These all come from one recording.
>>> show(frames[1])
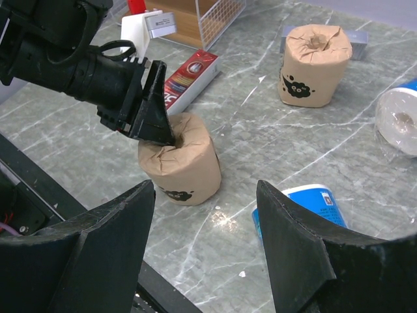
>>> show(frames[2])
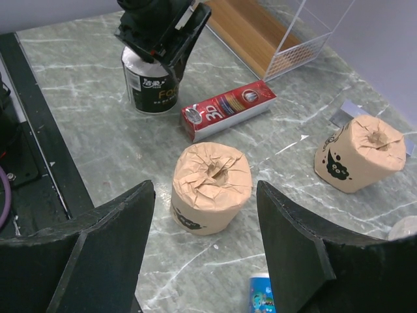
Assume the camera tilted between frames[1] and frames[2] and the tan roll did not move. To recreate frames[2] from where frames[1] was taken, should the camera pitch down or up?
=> Up.
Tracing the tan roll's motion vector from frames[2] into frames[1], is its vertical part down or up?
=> Up.
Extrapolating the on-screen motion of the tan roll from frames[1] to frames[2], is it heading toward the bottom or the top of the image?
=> The bottom.
